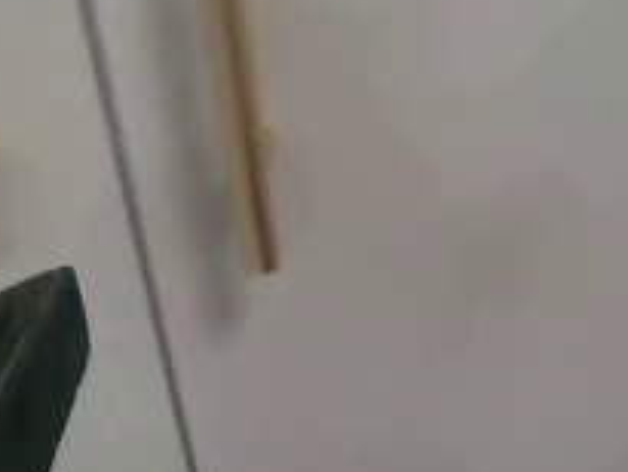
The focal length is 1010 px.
| front-most of point (574, 449), point (157, 182) | point (157, 182) |
| point (369, 105) depth | 11 inches |
| point (314, 170) distance from lens | 11 inches |
| camera-nearest of point (537, 341) and point (396, 105) | point (396, 105) |
